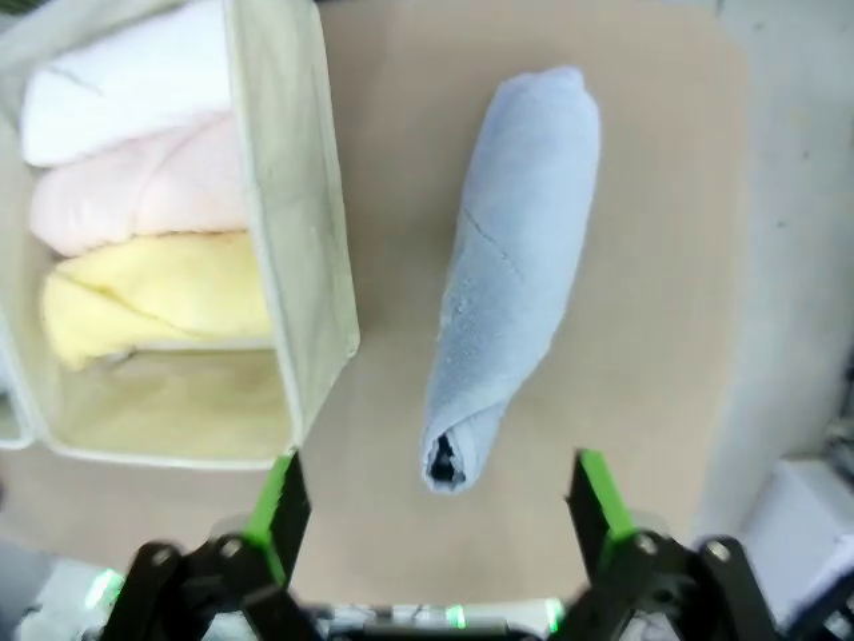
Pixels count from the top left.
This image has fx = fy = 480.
open gripper how much for the blue cone towel at column 514, row 267 (meters)? 0.062 m
What distance separates the blue cone towel at column 514, row 267 from the camera (meters)? 0.218 m
